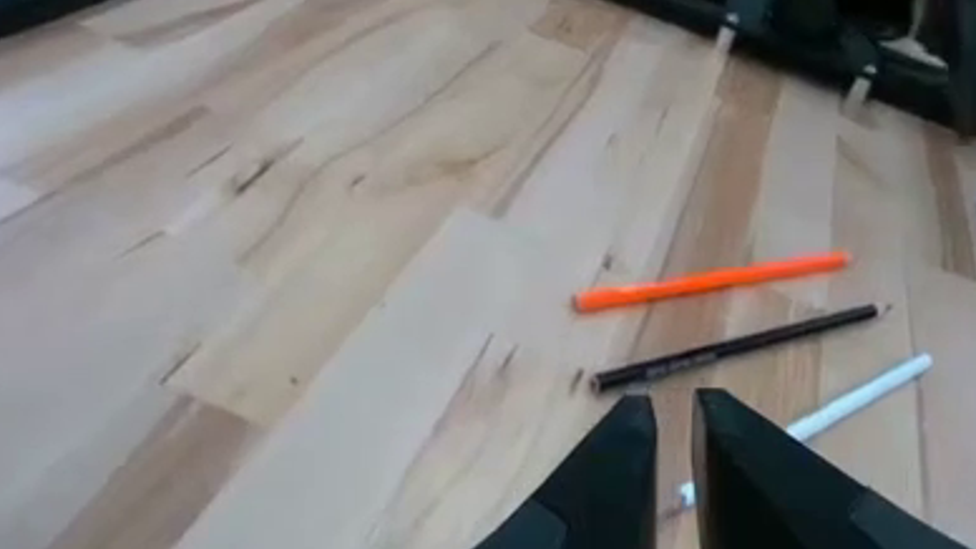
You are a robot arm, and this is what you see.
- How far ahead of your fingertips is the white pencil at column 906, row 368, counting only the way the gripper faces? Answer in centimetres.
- About 23.3 cm along the axis.
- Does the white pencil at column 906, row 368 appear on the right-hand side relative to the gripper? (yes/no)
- yes
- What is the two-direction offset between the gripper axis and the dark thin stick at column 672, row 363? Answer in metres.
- Move the gripper 0.020 m to the right and 0.084 m down.
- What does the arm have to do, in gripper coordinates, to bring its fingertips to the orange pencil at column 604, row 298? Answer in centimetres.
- The hand-frame displacement from the fingertips to the orange pencil at column 604, row 298 is 0.7 cm to the left, 6.7 cm down and 22.4 cm forward.
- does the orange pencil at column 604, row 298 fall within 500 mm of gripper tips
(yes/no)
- yes
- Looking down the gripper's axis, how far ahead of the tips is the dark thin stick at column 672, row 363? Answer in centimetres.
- The dark thin stick at column 672, row 363 is 19.6 cm ahead.
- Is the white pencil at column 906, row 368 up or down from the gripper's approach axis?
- For pointing at the white pencil at column 906, row 368, the required vertical shift in the tool frame is down.
